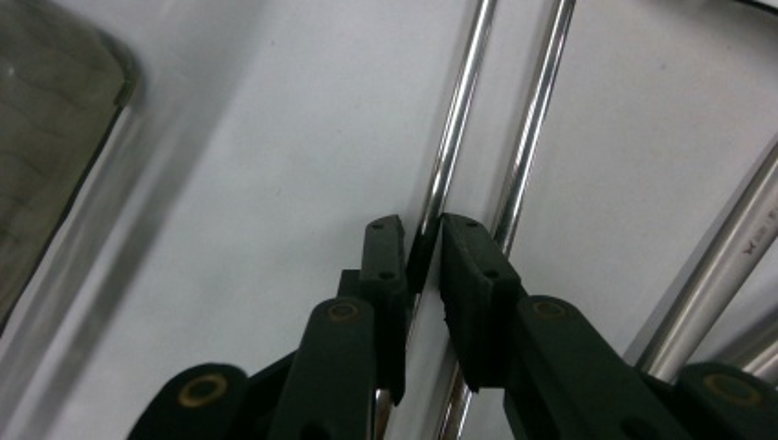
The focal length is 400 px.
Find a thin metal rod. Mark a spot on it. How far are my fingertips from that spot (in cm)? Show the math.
Where the fingertips would meet: pixel (422, 247), depth: about 11.4 cm
Thin metal rod: pixel (747, 233), depth: about 10.8 cm
Forward = object depth - fingertip depth = 10.8 - 11.4 = -0.6 cm
Right of the fingertips: about 8.9 cm
Down from the fingertips: about -0.4 cm
Total distance = sqrt(forward^2 + right^2 + down^2) = sqrt((-0.6)^2 + 8.9^2 + (-0.4)^2) = 8.9 cm
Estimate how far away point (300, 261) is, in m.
0.111
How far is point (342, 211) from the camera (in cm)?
11.0
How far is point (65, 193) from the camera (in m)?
0.100
